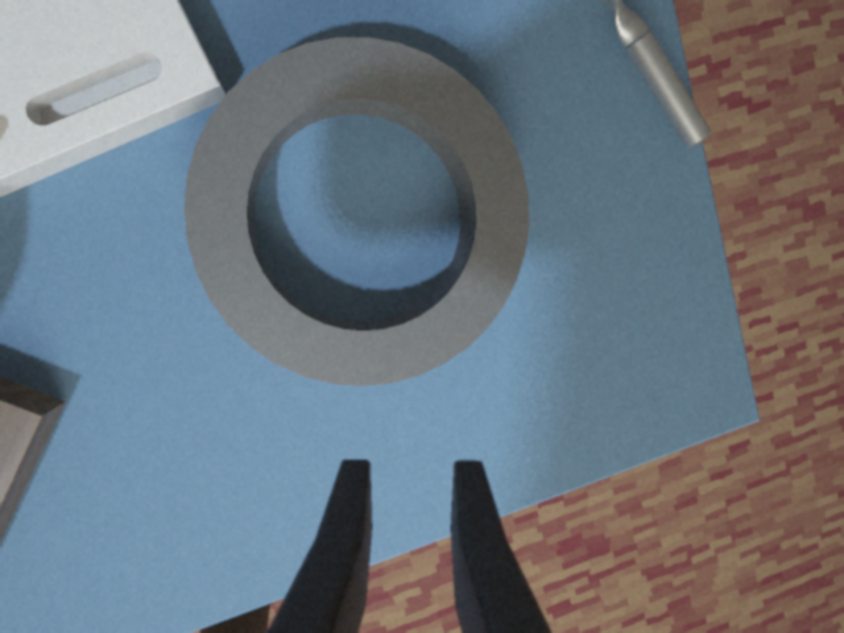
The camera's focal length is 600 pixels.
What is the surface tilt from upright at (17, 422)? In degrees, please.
90
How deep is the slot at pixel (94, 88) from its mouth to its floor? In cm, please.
1.0
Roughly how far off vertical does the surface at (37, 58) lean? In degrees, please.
90
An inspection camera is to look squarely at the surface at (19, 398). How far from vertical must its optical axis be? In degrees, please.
89
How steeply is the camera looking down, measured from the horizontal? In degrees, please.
78
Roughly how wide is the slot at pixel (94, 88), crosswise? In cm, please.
0.9
